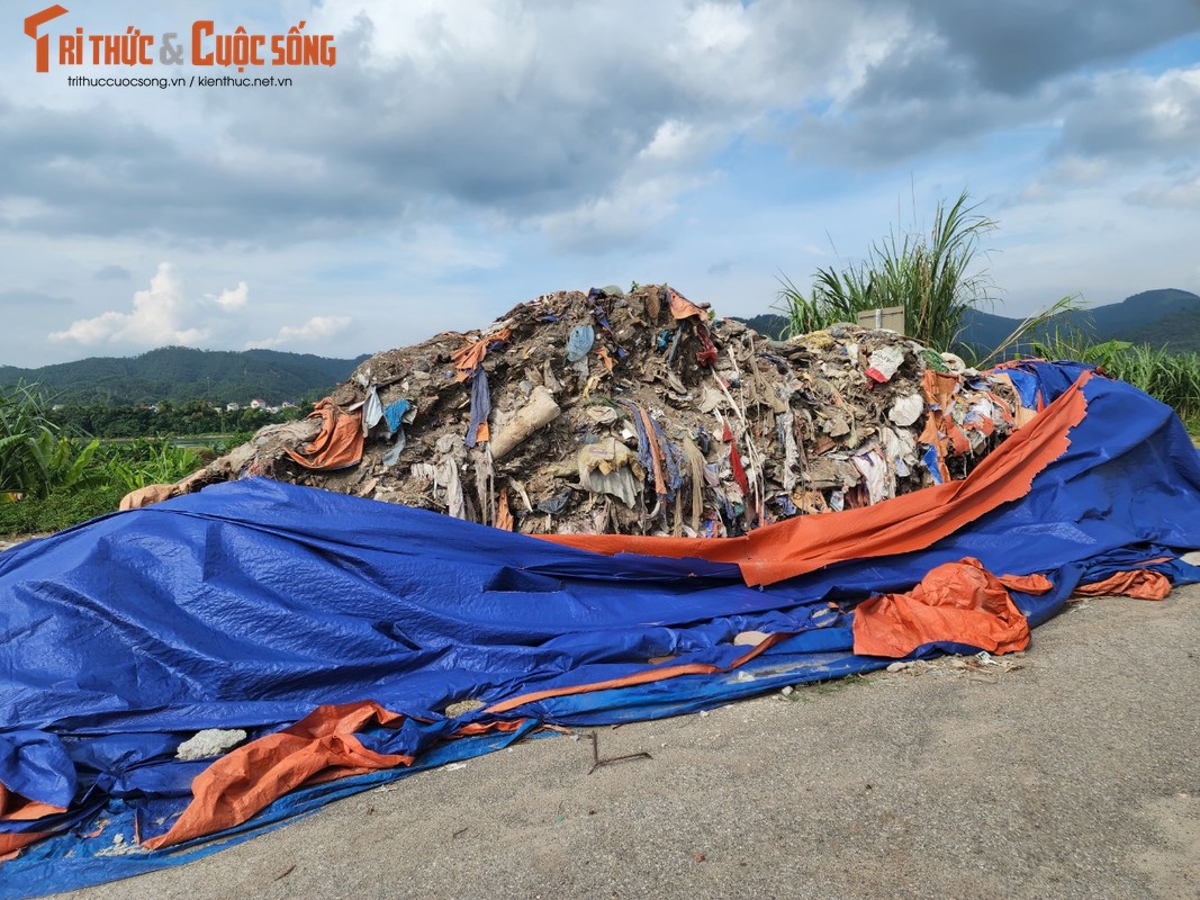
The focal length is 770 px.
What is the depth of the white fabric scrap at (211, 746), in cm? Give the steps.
Edge pixels: (176, 750), (247, 736)
Real span ≈ 27.4 cm
Apparent span = √((247 − 176)² + (750 − 736)²) = 72 px
Depth = focal length × real span / apparent span = 770 × 27.4 / 72 = 293.0 cm
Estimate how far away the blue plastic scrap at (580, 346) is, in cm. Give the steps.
Edge pixels: (585, 324), (574, 362)
Real span ≈ 26.5 cm
Apparent span = √((585 − 574)² + (362 − 324)²) = 40 px
Depth = focal length × real span / apparent span = 770 × 26.5 / 40 = 510.1 cm
